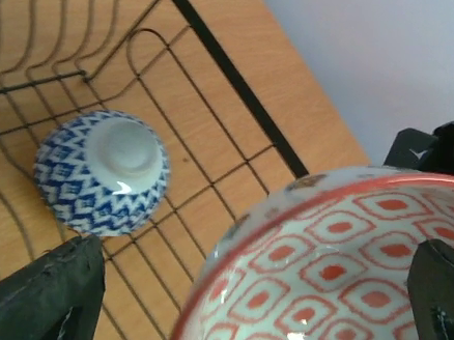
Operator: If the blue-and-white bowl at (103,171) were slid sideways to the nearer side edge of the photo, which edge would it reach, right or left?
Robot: left
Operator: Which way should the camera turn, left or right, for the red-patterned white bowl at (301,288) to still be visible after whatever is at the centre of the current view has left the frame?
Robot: right
